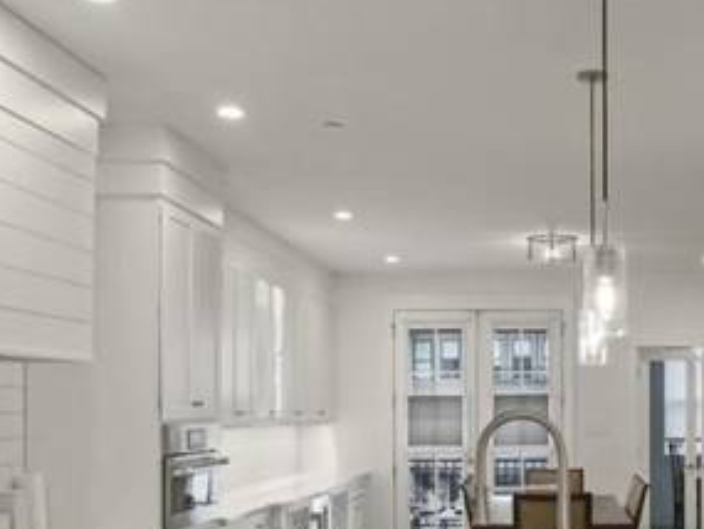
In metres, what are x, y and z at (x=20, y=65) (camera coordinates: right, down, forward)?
(-0.97, -0.58, 3.67)

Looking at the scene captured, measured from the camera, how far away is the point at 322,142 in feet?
16.3

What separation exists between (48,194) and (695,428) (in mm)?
6349

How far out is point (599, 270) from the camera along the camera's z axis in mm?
3183

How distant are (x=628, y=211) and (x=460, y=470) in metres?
3.47

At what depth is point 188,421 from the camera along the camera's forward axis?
5.05 meters

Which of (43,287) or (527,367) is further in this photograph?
(527,367)

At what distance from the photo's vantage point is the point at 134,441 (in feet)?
15.4

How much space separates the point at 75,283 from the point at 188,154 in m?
1.26

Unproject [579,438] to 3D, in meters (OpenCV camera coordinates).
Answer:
(1.89, 1.44, 8.72)

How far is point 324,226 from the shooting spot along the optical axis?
7.07 m

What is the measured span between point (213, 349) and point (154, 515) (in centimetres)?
106

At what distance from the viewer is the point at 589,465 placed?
28.6ft

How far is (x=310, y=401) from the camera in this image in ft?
27.3

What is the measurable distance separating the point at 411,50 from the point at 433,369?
18.6 feet

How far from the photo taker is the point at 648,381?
8.80 m

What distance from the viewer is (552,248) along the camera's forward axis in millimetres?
6730

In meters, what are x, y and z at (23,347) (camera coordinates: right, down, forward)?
(-1.01, 0.28, 3.70)

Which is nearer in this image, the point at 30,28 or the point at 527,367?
the point at 30,28

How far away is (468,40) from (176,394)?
222 centimetres
